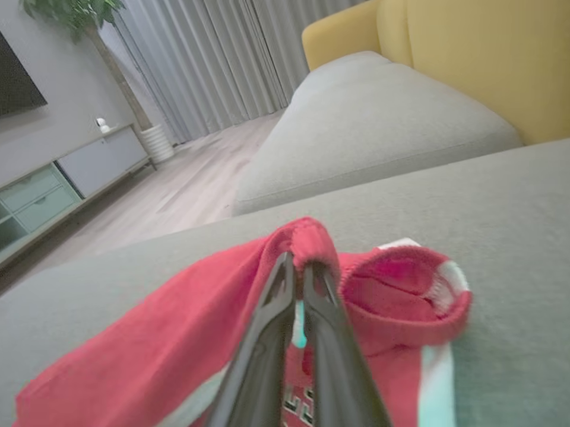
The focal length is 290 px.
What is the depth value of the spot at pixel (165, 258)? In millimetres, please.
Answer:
374 millimetres
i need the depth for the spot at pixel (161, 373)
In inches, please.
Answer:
6.0 inches
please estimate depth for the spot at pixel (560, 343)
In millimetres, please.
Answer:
133 millimetres
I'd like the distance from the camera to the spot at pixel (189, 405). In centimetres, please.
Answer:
14.8 centimetres
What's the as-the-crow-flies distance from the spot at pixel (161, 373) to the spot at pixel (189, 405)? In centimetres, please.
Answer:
2.3 centimetres
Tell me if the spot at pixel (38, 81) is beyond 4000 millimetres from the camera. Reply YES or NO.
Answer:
NO
